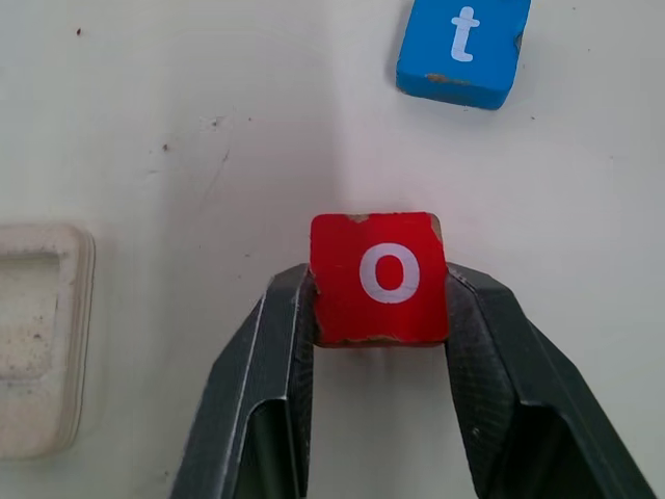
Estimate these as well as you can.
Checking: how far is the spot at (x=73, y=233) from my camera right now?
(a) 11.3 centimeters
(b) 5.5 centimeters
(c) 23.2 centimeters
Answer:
a
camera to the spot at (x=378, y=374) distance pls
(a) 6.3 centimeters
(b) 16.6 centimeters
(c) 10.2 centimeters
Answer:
c
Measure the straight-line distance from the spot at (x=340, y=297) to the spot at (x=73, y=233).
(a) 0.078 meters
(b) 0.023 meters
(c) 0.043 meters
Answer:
a
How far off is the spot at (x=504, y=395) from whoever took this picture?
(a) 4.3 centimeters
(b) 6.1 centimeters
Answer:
b
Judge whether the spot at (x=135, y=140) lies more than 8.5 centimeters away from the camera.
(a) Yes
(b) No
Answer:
a
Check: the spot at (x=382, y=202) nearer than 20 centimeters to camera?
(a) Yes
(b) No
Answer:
a
